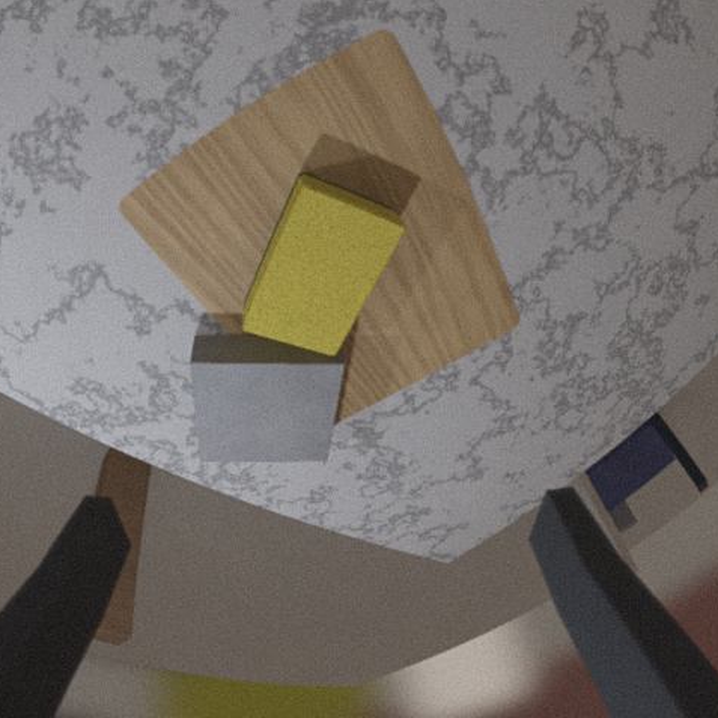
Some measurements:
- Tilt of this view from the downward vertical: 40°
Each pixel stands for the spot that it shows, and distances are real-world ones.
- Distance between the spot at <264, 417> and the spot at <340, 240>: 16.4 centimeters
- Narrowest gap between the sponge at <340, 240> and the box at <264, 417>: 0.6 centimeters
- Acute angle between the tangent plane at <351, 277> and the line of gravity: 90°
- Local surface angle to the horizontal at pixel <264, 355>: 88°
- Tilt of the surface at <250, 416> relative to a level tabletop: 0°
